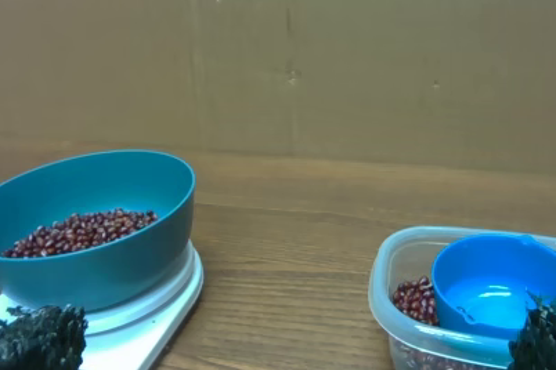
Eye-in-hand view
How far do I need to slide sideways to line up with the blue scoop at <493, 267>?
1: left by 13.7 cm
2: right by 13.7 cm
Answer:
2
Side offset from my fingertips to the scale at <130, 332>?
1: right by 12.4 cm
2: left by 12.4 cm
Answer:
2
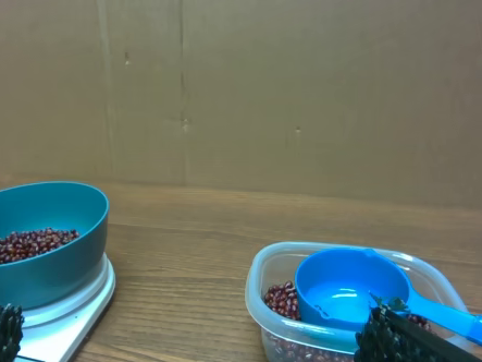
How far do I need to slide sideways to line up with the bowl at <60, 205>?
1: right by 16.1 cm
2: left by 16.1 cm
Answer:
2
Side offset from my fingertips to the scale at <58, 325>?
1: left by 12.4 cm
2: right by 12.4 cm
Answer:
1
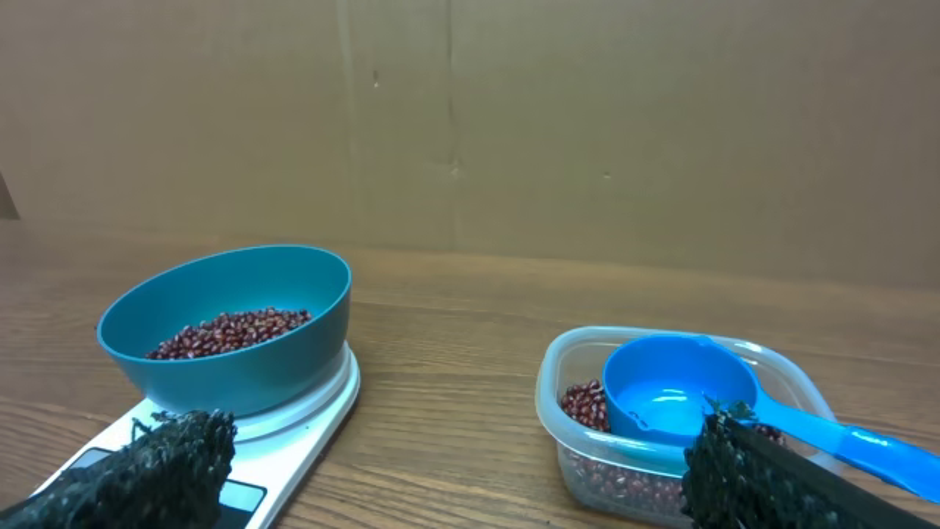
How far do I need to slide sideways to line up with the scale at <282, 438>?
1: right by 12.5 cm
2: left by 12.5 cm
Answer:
2
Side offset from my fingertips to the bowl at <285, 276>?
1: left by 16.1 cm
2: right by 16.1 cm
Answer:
1
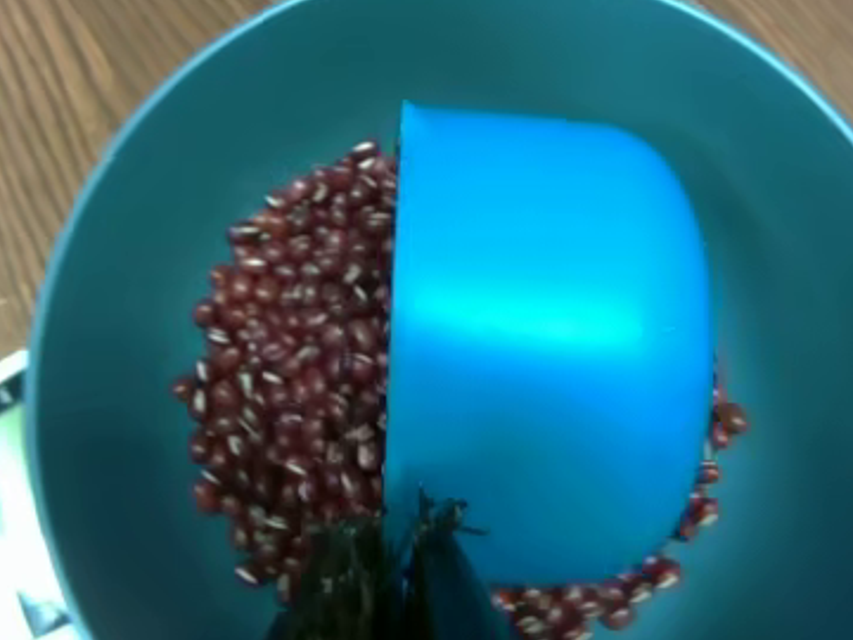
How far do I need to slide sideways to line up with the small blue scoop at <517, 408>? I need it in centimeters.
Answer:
Right by 1.4 cm
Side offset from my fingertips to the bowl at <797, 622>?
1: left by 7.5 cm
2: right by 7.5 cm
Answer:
2
